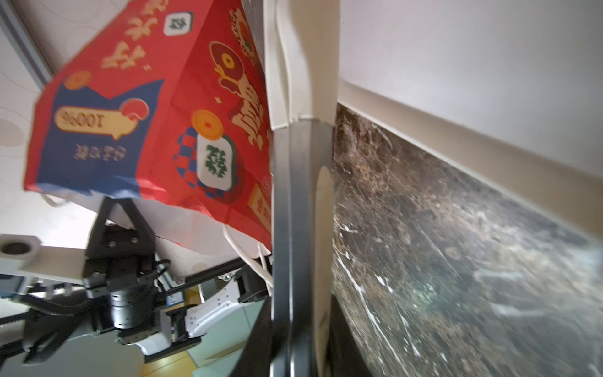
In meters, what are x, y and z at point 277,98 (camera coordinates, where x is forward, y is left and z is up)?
(0.064, 0.007, 0.025)

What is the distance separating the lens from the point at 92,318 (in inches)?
10.90

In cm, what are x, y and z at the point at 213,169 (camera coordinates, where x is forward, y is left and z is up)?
(17.1, 7.2, 1.3)

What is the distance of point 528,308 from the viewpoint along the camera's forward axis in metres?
0.10

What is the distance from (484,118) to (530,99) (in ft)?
0.05

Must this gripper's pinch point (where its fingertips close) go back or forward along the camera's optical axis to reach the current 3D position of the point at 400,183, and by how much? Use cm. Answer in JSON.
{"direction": "forward", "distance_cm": 6.0}

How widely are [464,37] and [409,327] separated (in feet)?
0.66

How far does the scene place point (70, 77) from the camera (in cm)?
18.1

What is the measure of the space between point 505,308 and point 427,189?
2.63 inches

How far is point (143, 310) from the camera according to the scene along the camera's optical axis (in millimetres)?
306

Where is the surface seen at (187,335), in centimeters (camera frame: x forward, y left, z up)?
(50.5, 27.5, -33.4)

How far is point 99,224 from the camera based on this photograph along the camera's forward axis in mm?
239

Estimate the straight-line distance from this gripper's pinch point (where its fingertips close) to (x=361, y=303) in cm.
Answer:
20.7

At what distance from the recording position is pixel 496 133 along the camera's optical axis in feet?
0.30

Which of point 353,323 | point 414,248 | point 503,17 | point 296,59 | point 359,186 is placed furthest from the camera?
point 353,323

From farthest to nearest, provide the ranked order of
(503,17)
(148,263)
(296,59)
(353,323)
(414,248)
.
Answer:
(353,323) > (148,263) > (414,248) > (503,17) > (296,59)

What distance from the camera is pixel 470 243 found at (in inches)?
4.56

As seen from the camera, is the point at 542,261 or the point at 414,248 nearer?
the point at 542,261

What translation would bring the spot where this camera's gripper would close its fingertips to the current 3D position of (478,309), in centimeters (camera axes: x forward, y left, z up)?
(2.6, -10.2, -1.5)

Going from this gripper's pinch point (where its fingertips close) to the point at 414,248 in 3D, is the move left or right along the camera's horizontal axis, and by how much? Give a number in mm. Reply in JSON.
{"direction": "right", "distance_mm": 85}

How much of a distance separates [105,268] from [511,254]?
35.5 cm

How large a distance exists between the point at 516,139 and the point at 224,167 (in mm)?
177

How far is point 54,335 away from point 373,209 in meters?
0.40

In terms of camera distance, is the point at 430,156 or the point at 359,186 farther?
the point at 359,186

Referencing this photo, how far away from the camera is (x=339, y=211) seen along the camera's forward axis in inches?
10.19

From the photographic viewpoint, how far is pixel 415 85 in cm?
12.0

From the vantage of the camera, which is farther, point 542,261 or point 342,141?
point 342,141
